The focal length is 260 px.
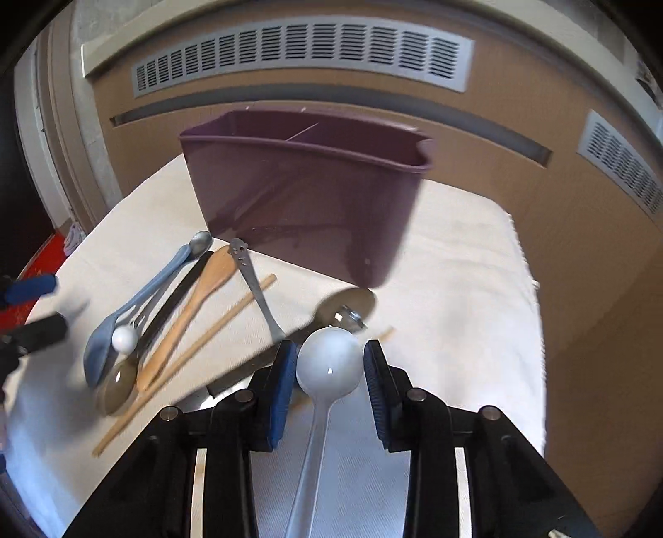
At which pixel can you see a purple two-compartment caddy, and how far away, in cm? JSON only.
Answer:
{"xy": [307, 199], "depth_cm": 15.1}

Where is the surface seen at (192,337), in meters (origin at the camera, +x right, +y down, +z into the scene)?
(-0.097, 0.040, 0.159)

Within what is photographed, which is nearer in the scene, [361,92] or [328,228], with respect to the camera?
[328,228]

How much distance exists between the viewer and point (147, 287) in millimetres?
177

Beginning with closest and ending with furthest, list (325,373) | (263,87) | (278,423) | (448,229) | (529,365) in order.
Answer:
(278,423) < (325,373) < (529,365) < (448,229) < (263,87)

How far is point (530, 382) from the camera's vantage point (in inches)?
5.32

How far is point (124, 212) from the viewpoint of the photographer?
10.19 inches

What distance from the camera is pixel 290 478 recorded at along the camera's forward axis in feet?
0.351

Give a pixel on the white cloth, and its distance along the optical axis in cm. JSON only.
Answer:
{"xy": [456, 290], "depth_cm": 19.2}

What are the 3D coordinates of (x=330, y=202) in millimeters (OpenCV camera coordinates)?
(0, -47, 147)

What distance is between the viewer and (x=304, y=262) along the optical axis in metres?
0.200

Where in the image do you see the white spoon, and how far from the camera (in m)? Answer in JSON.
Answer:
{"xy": [327, 360], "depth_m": 0.123}

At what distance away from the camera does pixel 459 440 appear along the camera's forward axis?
0.063 m

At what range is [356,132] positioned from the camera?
17.5 centimetres

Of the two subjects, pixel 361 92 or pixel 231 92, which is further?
pixel 231 92

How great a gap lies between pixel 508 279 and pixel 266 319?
0.706ft

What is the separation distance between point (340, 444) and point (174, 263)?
19.5 centimetres

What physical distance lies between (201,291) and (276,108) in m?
0.171

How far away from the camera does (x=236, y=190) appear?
16.7 centimetres

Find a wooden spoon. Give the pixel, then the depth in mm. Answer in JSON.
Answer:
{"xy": [195, 306], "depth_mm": 172}

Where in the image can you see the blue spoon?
[101, 345]

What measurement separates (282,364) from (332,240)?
0.097 meters
